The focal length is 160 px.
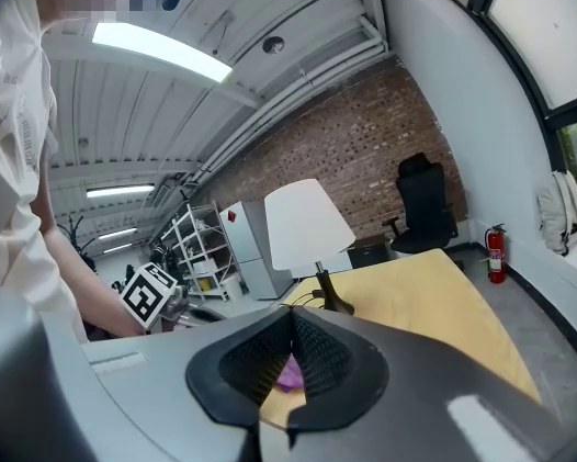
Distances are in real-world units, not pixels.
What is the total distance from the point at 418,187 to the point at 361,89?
1420mm

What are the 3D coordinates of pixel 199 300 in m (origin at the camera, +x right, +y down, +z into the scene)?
(-2.145, 1.670, 3.577)

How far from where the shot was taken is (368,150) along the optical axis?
1754mm

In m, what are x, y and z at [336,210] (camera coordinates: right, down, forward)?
(0.108, -0.047, 0.364)

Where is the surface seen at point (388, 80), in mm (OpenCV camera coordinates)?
(1207, -1811, 1363)

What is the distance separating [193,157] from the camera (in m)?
2.891

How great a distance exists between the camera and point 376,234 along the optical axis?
194.1 centimetres

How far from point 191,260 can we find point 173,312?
391.1 cm

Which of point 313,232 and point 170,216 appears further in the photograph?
point 170,216

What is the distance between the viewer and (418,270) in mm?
435

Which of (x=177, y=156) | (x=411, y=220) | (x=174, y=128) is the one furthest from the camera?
(x=177, y=156)

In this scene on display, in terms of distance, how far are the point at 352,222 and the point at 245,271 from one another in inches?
67.52

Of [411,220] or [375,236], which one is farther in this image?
[375,236]

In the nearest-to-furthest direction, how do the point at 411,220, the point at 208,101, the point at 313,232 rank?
the point at 313,232
the point at 411,220
the point at 208,101

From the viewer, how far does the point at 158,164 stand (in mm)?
2415

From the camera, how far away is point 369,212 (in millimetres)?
1933

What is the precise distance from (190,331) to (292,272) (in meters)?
2.761

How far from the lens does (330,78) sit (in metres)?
1.558

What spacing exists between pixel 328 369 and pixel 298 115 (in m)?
2.636

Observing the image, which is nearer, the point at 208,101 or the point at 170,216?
the point at 208,101

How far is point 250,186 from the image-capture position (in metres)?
2.800

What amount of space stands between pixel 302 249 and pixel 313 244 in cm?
2.4

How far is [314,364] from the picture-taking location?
0.257ft
